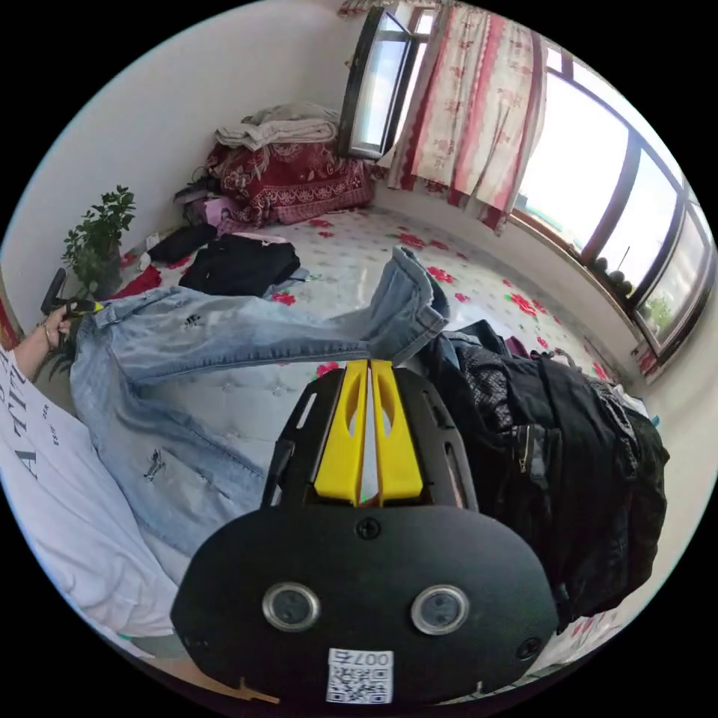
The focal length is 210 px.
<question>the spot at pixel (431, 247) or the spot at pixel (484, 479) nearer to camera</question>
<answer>The spot at pixel (484, 479).</answer>
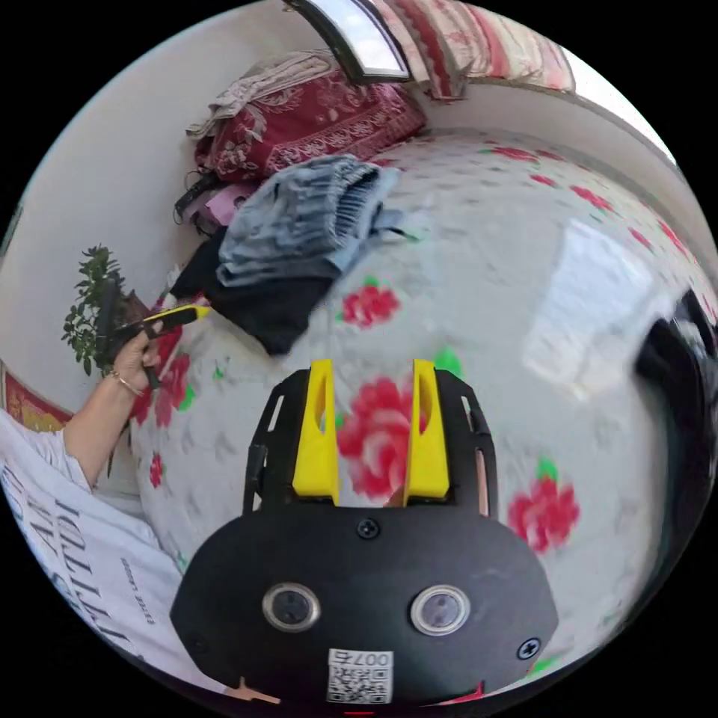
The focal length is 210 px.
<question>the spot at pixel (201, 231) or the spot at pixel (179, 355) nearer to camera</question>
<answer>The spot at pixel (179, 355).</answer>
